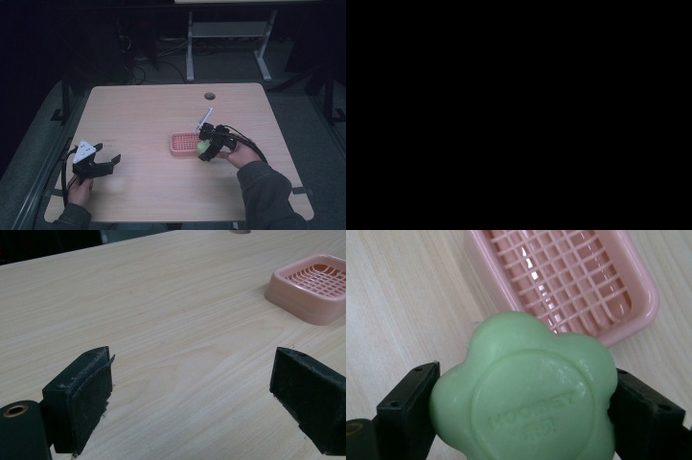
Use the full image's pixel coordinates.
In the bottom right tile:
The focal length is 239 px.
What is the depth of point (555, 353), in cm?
7.0
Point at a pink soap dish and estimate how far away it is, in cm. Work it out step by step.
Pixel: (561, 280)
Endpoints: (499, 287), (655, 287)
Size in pixels = 655 − 499 = 156 px
True size ≈ 9.2 cm
Distance from the camera = focal length × true size ÷ size in pixels = 239 × 9.2 ÷ 156 = 14.1 cm
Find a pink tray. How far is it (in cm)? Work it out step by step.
Pixel: (639, 306)
Endpoints: (498, 287), (654, 287)
Size in pixels = 654 − 498 = 156 px
True size ≈ 9.2 cm
Distance from the camera = focal length × true size ÷ size in pixels = 239 × 9.2 ÷ 156 = 14.1 cm
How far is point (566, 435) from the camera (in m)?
0.069
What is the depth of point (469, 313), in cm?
16.8
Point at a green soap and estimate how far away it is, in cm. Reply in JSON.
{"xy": [524, 406], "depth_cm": 6.8}
